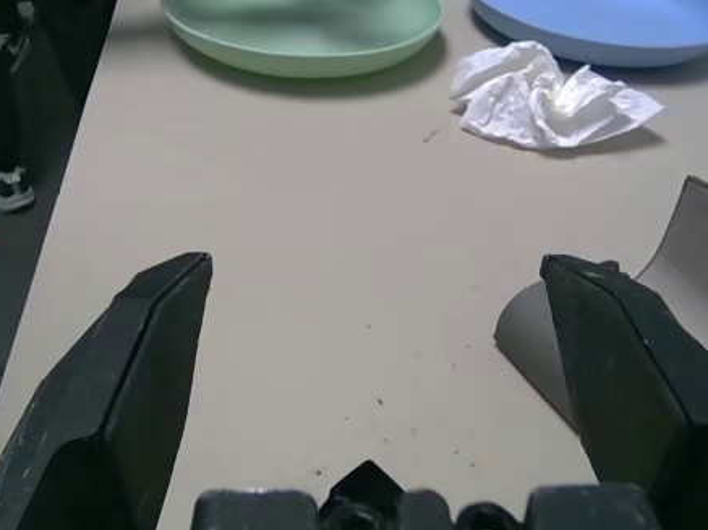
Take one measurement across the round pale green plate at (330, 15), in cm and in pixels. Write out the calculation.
Actual size ≈ 18.3 cm
Edges: (167, 15), (441, 15)
Size in the image = 441 - 167 = 274 px
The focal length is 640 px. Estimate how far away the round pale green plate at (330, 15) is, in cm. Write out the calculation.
Distance = focal length × actual size / size in the image = 640 × 18.3 / 274 = 42.7 cm
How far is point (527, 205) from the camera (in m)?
0.297
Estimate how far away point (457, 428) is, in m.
0.201
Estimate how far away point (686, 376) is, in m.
0.082
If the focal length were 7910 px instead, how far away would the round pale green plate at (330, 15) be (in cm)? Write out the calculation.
Distance = focal length × actual size / size in the image = 7910 × 18.3 / 274 = 528.3 cm
